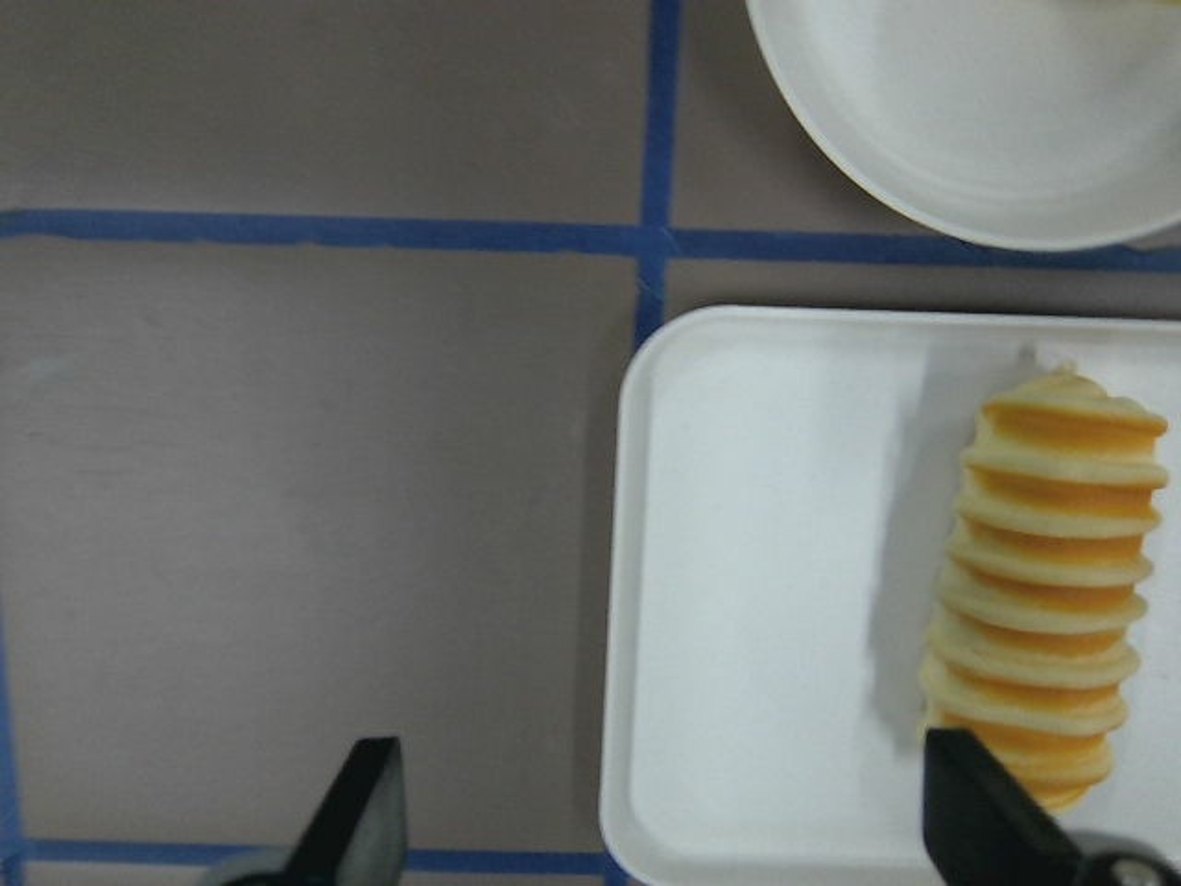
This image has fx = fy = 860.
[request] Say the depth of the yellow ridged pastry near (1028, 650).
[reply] 27.5 centimeters
